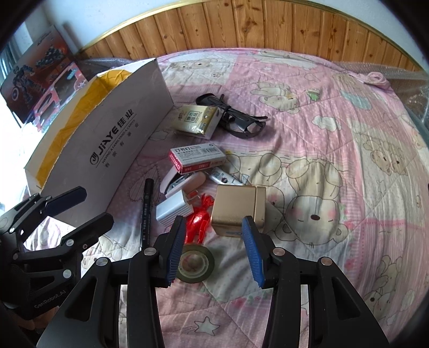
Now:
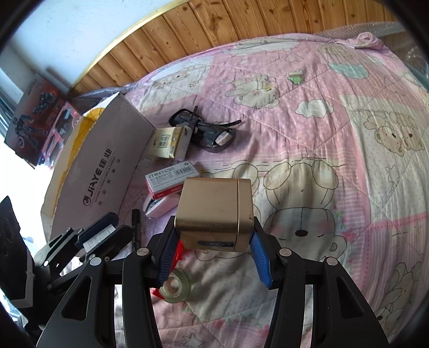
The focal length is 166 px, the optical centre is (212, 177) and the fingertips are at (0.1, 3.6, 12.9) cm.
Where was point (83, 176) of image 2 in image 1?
[98, 130]
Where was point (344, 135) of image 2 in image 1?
[348, 149]
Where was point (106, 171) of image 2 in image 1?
[122, 132]
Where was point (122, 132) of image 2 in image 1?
[147, 98]
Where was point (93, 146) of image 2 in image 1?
[117, 103]
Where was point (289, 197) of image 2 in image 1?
[307, 187]
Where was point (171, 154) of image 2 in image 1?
[200, 130]
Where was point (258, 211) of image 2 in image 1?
[282, 195]
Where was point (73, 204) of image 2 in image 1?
[79, 159]
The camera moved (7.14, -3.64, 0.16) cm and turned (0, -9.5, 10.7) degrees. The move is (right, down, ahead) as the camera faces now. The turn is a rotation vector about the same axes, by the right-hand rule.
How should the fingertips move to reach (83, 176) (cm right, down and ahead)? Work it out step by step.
Same point in image 1: (98, 130)
Lens distortion: too large to triangulate
Depth by eye ~ 20.5 cm
Right of the camera ~ -20.6 cm
Down from the camera ~ -0.2 cm
Offset = (right, down, depth) - fingertips = (-20.6, -0.2, 20.5) - (0.1, 3.6, 12.9) = (-20.7, -3.8, 7.6) cm
Between the fingers? no
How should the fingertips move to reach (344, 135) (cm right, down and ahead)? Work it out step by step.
Same point in image 1: (348, 149)
Lens distortion: too large to triangulate
Depth by eye ~ 16.9 cm
Right of the camera ~ 18.2 cm
Down from the camera ~ -5.7 cm
Offset = (right, down, depth) - fingertips = (18.2, -5.7, 16.9) - (0.1, 3.6, 12.9) = (18.1, -9.3, 4.0) cm
Between the fingers? no
